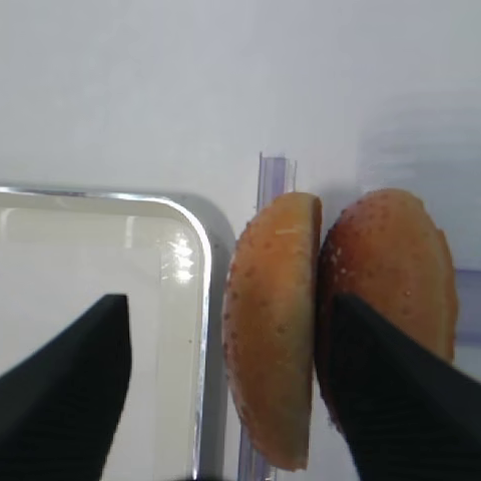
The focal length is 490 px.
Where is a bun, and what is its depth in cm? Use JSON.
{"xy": [269, 301], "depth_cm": 13.5}
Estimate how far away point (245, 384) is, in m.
0.14
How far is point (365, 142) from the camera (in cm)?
23.2
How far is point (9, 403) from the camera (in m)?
0.07
